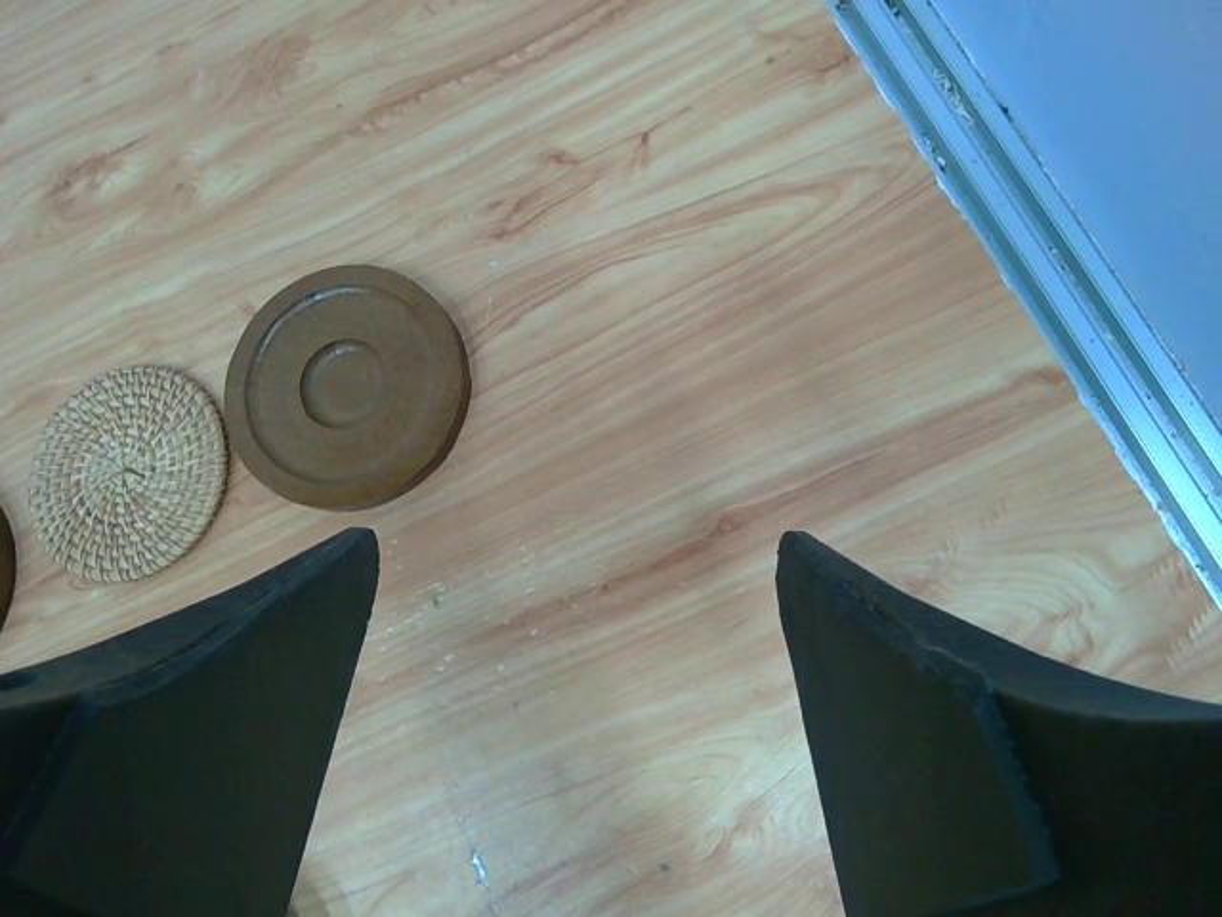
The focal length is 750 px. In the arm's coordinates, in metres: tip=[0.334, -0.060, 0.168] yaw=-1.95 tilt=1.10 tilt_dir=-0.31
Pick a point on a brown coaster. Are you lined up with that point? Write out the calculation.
Brown coaster: pixel (350, 381)
Where the gripper would land if lowered straight down: (640, 588)
Gap right in the image ≈ -0.126 m
Gap up in the image ≈ 0.089 m
Image right, in the arm's axes = (cos(yaw), sin(yaw)) = (cos(-1.95), sin(-1.95)) = (-0.370, -0.929)
Image up, in the arm's axes = (-sin(yaw), cos(yaw)) = (0.929, -0.370)
Move = gap right * image right + gap up * image up = -0.126 * (-0.370, -0.929) + 0.089 * (0.929, -0.370) = (0.129, 0.084) m
New position = tip + move = (0.334, -0.060) + (0.129, 0.084) = (0.463, 0.024) m
Distance to move = sqrt(0.129^2 + 0.084^2) = 0.154 m
Lined up (within 0.02 m)? 0.154 >= 0.02, so no
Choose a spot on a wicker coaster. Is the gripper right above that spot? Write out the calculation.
Wicker coaster: pixel (134, 457)
Where the gripper would land if lowered straight down: (640, 588)
Gap right in the image ≈ -0.229 m
Gap up in the image ≈ 0.058 m
Image right, in the arm's axes = (cos(yaw), sin(yaw)) = (cos(-1.95), sin(-1.95)) = (-0.370, -0.929)
Image up, in the arm's axes = (-sin(yaw), cos(yaw)) = (0.929, -0.370)
Move = gap right * image right + gap up * image up = -0.229 * (-0.370, -0.929) + 0.058 * (0.929, -0.370) = (0.139, 0.191) m
New position = tip + move = (0.334, -0.060) + (0.139, 0.191) = (0.473, 0.131) m
Distance to move = sqrt(0.139^2 + 0.191^2) = 0.236 m
Lined up (within 0.02 m)? 0.236 >= 0.02, so no
